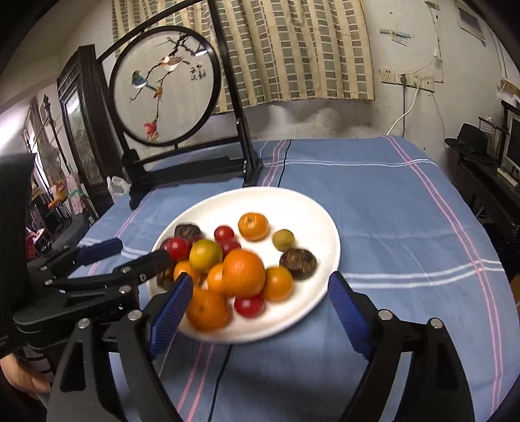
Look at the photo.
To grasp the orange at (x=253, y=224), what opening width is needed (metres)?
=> ~0.042m
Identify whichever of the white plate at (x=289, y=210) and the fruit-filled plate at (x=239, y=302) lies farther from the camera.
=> the white plate
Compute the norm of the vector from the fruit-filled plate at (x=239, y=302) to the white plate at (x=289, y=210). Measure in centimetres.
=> ~16.6cm
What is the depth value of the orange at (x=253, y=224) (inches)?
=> ~10.6in
